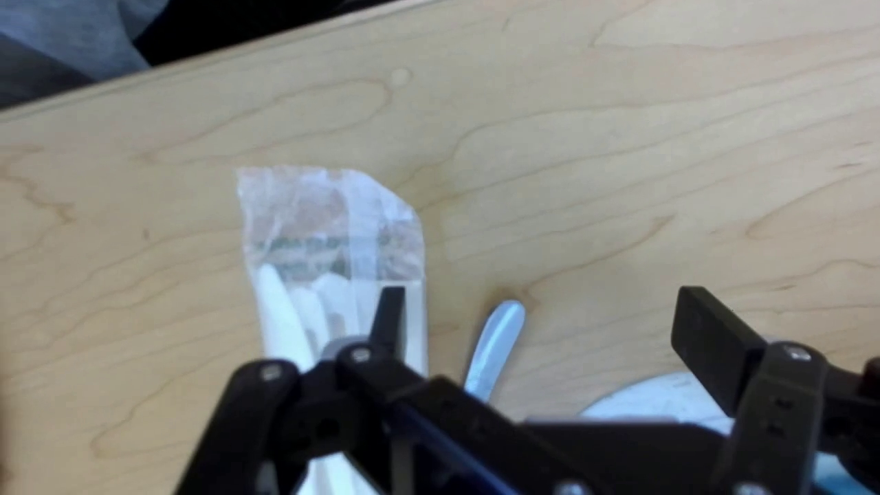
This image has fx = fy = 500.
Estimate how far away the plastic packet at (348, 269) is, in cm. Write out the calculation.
Physical span ≈ 5.7 cm
Endpoints: (249, 273), (424, 267)
Apparent span = √((424 − 249)² + (273 − 267)²) = 175 px
Depth = focal length × physical span / apparent span = 500 × 5.7 / 175 = 16.3 cm
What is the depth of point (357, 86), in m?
0.150
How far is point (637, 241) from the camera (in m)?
0.178
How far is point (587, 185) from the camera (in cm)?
16.9
